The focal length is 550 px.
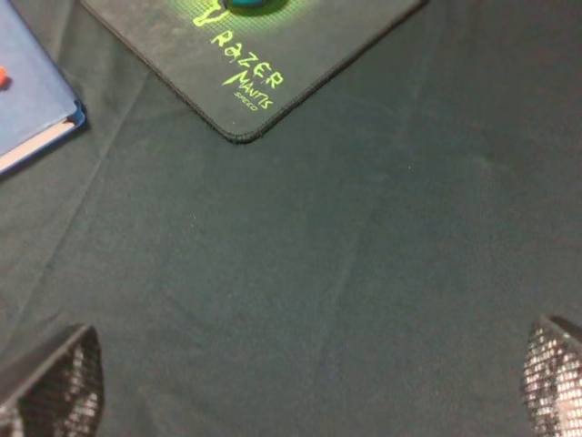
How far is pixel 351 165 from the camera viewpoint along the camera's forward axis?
39.3 cm

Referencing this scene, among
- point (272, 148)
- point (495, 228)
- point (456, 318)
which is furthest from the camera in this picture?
point (272, 148)

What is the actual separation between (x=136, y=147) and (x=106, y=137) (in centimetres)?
2.6

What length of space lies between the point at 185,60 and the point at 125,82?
0.169 ft

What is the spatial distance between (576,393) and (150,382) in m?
0.273

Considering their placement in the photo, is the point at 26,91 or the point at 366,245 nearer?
the point at 366,245

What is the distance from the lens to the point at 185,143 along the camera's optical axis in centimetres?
41.2

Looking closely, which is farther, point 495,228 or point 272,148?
point 272,148

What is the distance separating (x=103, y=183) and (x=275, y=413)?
0.672 feet

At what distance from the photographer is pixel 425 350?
13.07 inches

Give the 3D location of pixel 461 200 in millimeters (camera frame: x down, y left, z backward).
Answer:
(-15, -117, -373)

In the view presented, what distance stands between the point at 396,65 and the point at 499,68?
7.7 centimetres

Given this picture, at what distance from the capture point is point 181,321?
351mm

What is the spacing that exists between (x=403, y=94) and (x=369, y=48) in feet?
0.172

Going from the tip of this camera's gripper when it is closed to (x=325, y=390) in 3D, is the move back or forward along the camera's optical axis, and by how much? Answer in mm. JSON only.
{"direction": "forward", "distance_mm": 207}

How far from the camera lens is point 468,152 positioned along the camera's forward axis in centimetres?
39.0

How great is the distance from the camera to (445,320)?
1.112 ft

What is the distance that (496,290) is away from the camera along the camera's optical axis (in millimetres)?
345

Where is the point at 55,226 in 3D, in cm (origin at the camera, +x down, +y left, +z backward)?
(0.3, 16.4, -38.8)

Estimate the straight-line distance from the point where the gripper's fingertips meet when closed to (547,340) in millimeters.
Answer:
52

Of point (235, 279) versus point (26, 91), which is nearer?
point (235, 279)

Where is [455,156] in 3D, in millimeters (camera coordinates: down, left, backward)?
(-47, -118, -389)

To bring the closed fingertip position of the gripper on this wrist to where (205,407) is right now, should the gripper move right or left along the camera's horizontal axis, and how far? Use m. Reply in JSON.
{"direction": "left", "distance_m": 0.054}

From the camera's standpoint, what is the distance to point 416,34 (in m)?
0.443

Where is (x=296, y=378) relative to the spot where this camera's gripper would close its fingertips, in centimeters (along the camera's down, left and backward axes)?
(6.3, 0.0, -21.1)

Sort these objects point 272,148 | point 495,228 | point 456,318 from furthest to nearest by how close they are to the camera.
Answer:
point 272,148, point 495,228, point 456,318

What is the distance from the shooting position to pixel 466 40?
0.436 m
